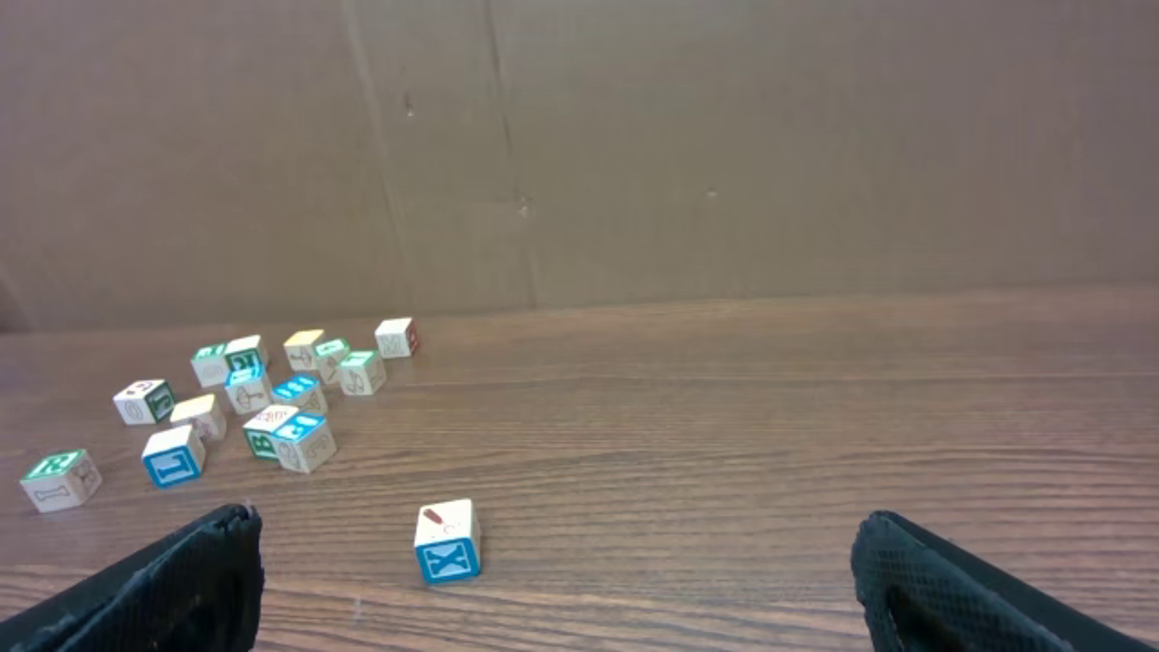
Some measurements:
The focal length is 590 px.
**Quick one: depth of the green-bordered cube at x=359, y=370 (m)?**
About 0.516 metres

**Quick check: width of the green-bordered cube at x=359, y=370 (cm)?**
About 3.9 centimetres

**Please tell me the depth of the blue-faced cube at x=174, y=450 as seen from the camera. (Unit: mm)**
About 431 millimetres

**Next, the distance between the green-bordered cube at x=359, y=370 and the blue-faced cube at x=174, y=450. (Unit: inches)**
About 5.8 inches

